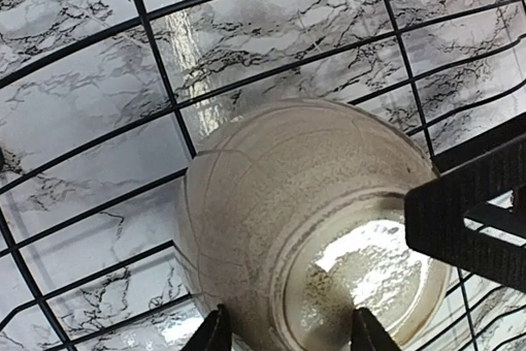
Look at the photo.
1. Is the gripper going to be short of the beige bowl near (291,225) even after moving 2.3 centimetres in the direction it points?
No
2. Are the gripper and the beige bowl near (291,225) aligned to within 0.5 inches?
No
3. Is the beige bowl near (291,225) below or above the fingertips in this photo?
Above
